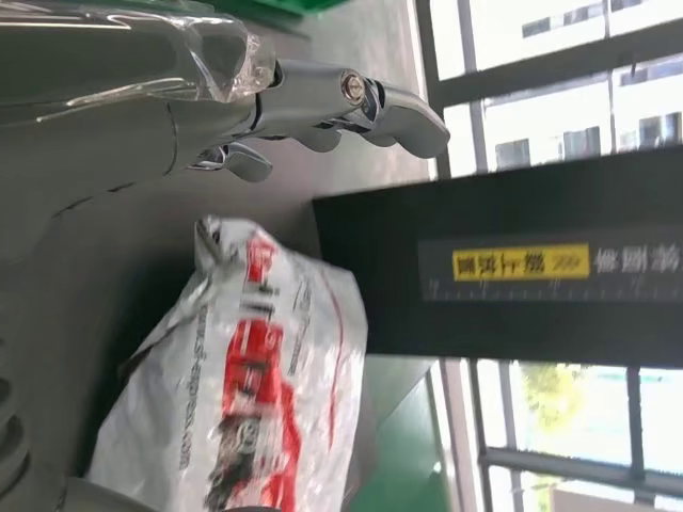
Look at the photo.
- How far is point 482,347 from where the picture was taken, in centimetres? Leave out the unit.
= 36.2
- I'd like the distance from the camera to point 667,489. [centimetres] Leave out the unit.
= 281.5
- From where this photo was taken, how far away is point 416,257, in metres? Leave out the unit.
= 0.375
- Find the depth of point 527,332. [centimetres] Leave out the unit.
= 34.2
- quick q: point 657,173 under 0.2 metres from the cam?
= No
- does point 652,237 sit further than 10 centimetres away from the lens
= Yes
